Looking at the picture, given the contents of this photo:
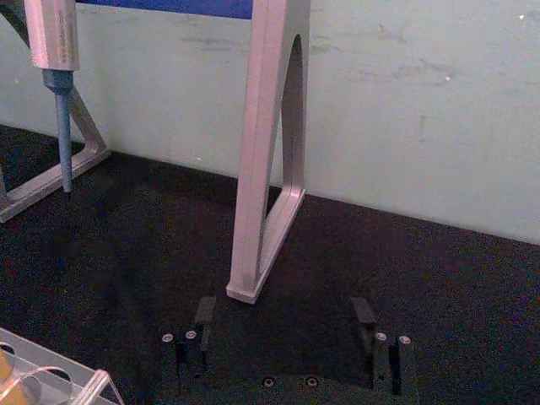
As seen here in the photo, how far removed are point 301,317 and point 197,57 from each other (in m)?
0.29

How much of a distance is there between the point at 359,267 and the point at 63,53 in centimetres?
29.4

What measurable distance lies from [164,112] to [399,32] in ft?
0.92

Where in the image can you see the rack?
[59,381]

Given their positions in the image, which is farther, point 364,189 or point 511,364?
point 364,189

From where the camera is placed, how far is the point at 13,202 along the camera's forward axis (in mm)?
353

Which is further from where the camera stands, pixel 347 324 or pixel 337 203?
pixel 337 203

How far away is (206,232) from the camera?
0.34 metres

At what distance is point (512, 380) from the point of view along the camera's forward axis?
0.758ft

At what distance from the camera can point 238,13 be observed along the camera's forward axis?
0.20m

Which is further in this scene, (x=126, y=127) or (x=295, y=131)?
(x=126, y=127)

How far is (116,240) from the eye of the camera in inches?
12.96

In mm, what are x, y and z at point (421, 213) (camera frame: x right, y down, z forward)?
(173, 12, 374)

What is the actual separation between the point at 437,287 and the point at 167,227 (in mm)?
267

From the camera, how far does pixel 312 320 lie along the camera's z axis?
0.872ft

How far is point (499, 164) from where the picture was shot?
322 millimetres

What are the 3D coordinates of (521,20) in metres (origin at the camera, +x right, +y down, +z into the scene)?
(0.200, -0.144, 0.261)

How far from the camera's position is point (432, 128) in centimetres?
32.4
